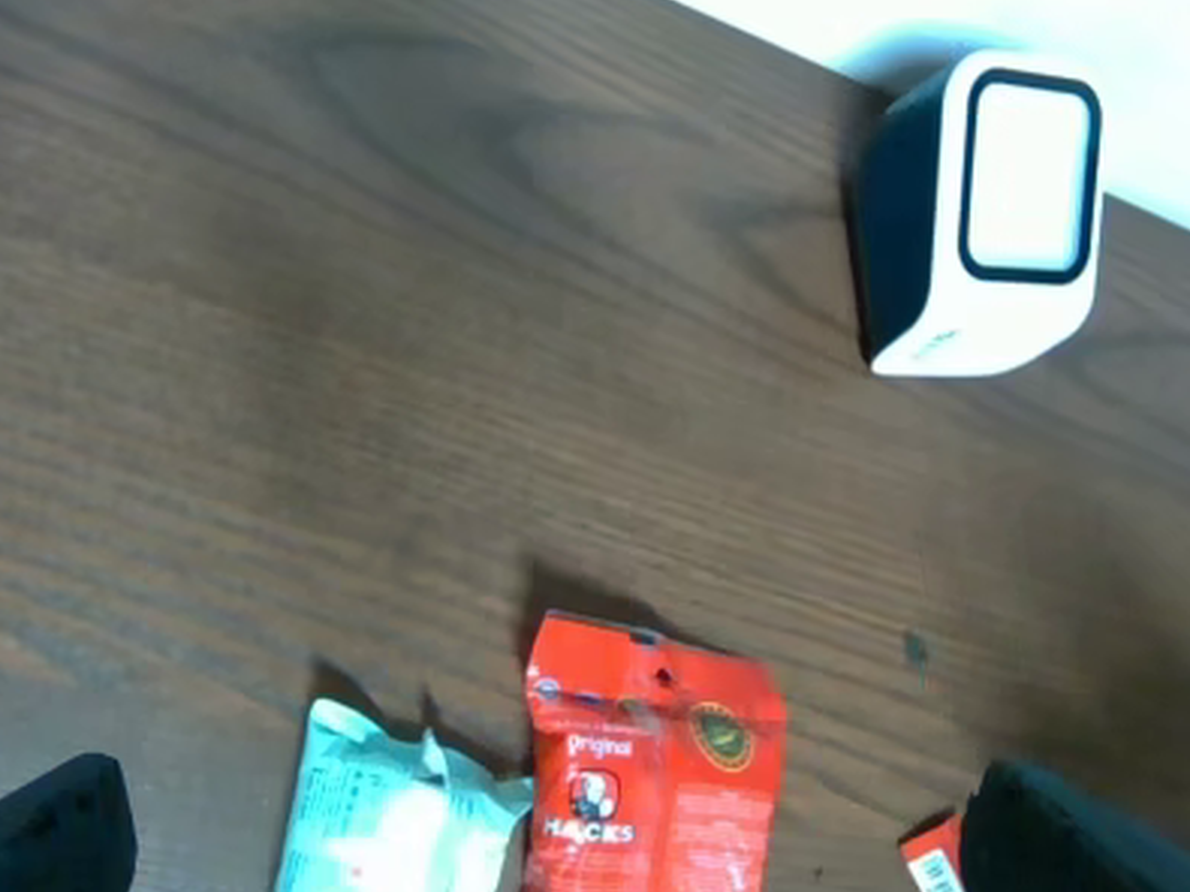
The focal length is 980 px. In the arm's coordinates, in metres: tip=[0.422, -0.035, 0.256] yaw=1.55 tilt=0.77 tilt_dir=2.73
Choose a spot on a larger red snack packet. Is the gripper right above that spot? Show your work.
Larger red snack packet: at (658, 709)
Going straight down, the gripper lands at: (265, 735)
Gap right in the picture ~ 0.134 m
Gap up in the picture ~ 0.010 m
Picture right, in the arm's axes = (cos(yaw), sin(yaw)) = (cos(1.55), sin(1.55)) = (0.021, 1.000)
Picture up, in the arm's axes = (-sin(yaw), cos(yaw)) = (-1.000, 0.021)
Move = gap right * picture right + gap up * picture up = 0.134 * (0.021, 1.000) + 0.010 * (-1.000, 0.021) = (-0.007, 0.134) m
Target = tip + move = (0.422, -0.035) + (-0.007, 0.134) = (0.415, 0.099) m
Distance to move = sqrt((-0.007)**2 + 0.134**2) = 0.134 m
Lined up (within 0.02 m)? 0.134 >= 0.02, so no
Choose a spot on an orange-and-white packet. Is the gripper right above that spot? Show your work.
Orange-and-white packet: at (932, 851)
Going straight down, the gripper lands at: (265, 735)
Gap right in the picture ~ 0.275 m
Gap up in the picture ~ -0.048 m
Picture right, in the arm's axes = (cos(yaw), sin(yaw)) = (cos(1.55), sin(1.55)) = (0.021, 1.000)
Picture up, in the arm's axes = (-sin(yaw), cos(yaw)) = (-1.000, 0.021)
Move = gap right * picture right + gap up * picture up = 0.275 * (0.021, 1.000) + (-0.048) * (-1.000, 0.021) = (0.054, 0.274) m
Target = tip + move = (0.422, -0.035) + (0.054, 0.274) = (0.476, 0.239) m
Distance to move = sqrt(0.054**2 + 0.274**2) = 0.279 m
Lined up (within 0.02 m)? 0.279 >= 0.02, so no
